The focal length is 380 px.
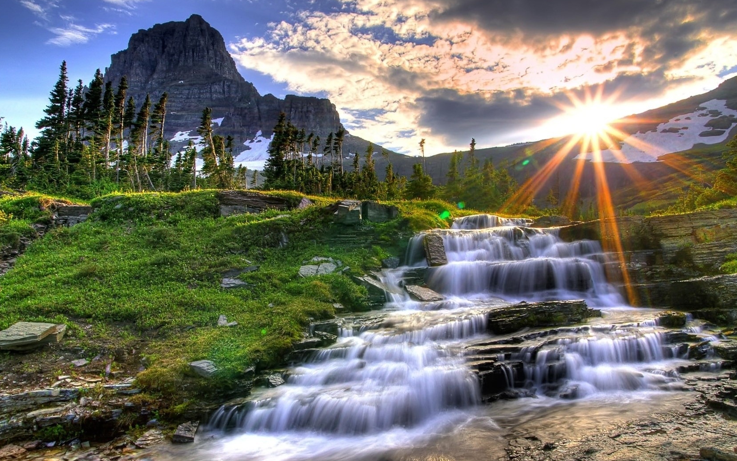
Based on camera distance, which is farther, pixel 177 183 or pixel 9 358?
pixel 177 183

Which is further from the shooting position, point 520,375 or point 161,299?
point 161,299

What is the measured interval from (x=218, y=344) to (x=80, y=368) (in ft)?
11.4

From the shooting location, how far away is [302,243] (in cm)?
2118

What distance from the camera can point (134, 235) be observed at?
71.2 ft

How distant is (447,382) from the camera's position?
9.71 metres

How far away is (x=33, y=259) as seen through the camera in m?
18.8

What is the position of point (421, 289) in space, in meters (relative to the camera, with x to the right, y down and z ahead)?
(2.54, 2.83, 17.83)

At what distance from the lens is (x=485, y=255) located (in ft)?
70.3

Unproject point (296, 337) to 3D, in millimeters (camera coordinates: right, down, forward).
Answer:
(-2370, 3595, 12778)

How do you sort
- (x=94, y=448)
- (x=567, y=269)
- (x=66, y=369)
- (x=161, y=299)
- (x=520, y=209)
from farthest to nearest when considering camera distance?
(x=520, y=209)
(x=567, y=269)
(x=161, y=299)
(x=66, y=369)
(x=94, y=448)

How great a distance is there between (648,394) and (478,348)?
420cm

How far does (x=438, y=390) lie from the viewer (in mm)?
9630

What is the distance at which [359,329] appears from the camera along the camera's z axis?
13.5 m

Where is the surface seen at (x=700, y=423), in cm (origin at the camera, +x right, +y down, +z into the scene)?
(626, 363, 671)

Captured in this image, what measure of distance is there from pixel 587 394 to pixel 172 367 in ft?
36.0

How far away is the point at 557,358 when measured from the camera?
33.2ft

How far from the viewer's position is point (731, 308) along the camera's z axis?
1175 cm

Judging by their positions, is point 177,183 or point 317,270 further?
point 177,183

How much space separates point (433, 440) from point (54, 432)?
8.44 meters

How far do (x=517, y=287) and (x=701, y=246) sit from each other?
26.7 ft

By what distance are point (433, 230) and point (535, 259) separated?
6.33 meters

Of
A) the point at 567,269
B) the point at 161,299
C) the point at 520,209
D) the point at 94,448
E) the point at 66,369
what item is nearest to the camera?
the point at 94,448
